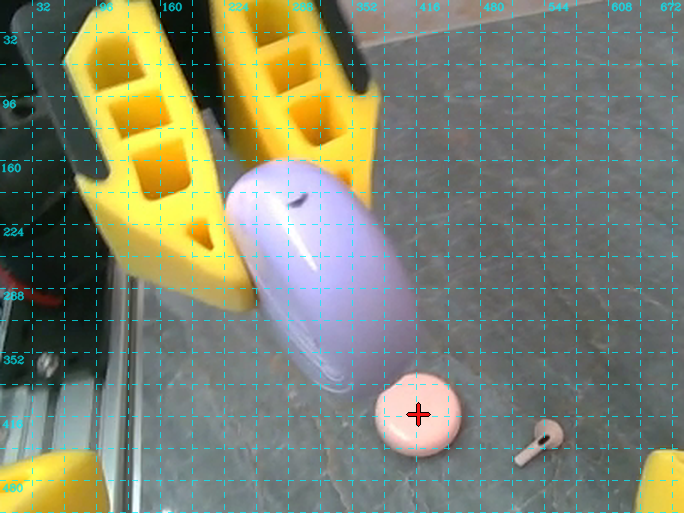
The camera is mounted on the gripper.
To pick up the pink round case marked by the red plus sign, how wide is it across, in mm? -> around 50 mm
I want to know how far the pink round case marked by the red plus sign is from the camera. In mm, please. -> around 372 mm
